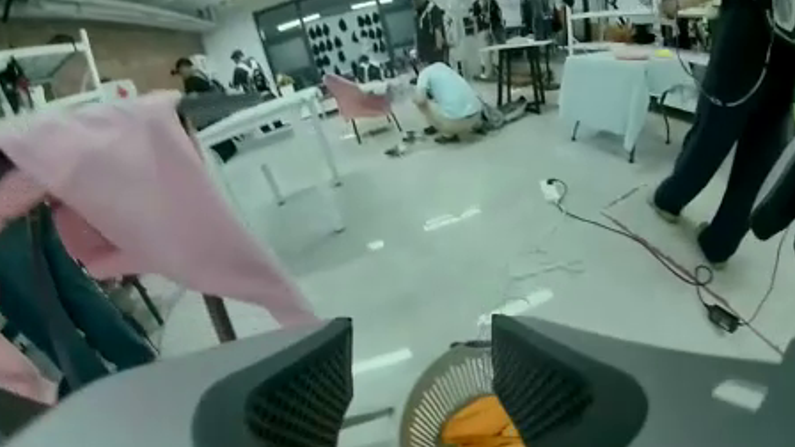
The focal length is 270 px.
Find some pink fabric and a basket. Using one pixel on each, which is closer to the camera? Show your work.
Pink fabric: at (354, 103), depth ≈ 282.5 cm
Basket: at (456, 378), depth ≈ 54.5 cm
Depths: 54.5 < 282.5
Closer: basket
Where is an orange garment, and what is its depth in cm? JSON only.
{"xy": [481, 430], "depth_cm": 52.4}
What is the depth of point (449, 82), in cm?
217.5
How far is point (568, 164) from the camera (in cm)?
168.9
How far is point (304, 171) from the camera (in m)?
2.603
